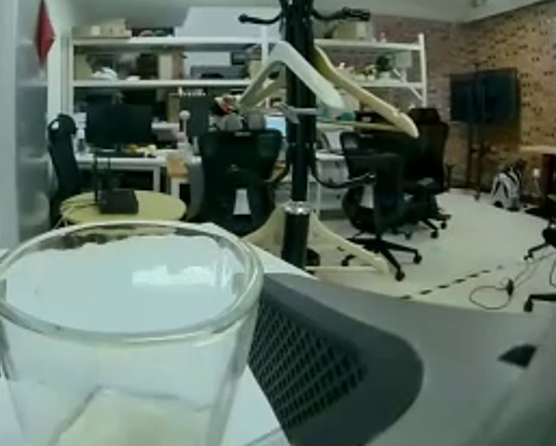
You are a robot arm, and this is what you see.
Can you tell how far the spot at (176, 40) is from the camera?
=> About 2.66 m.
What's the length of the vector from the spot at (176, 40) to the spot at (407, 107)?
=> About 2.85 m.
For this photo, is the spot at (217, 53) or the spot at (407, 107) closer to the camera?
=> The spot at (217, 53).
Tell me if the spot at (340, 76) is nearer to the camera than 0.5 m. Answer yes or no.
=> No.
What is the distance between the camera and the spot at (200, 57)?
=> About 3.10 m.
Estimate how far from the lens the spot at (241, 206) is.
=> About 2.13 m.
